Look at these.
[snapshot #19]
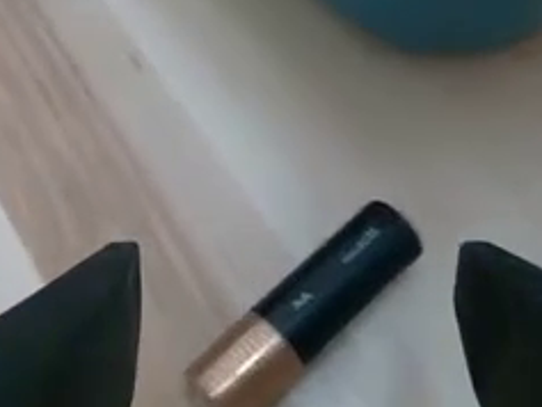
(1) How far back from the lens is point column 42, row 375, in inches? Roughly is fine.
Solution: 3 inches.
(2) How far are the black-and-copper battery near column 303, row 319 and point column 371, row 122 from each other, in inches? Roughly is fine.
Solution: 2 inches.
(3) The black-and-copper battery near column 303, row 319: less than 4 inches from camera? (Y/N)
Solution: N.
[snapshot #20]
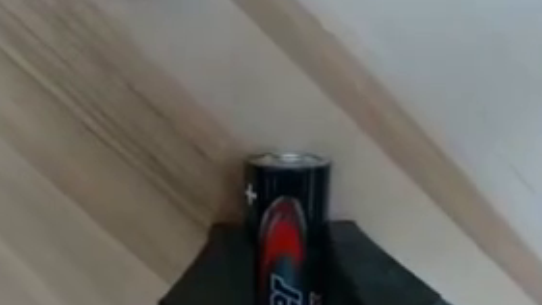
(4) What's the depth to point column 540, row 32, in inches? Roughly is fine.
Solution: 4 inches.
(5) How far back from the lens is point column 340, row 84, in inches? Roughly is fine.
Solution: 4 inches.
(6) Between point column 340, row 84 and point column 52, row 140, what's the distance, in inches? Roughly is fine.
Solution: 2 inches.
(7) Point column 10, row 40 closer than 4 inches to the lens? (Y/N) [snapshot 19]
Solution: N.
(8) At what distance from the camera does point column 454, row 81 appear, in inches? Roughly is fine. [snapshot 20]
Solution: 4 inches.
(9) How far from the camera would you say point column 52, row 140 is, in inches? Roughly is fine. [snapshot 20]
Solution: 4 inches.
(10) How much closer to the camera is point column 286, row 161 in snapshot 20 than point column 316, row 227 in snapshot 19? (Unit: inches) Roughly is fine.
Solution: 2 inches.
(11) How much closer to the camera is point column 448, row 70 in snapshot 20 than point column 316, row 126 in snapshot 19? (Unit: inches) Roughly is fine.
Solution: 2 inches.
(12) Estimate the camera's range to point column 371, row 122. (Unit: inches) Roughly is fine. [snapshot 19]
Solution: 6 inches.
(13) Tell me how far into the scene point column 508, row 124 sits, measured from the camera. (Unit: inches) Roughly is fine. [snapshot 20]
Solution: 4 inches.
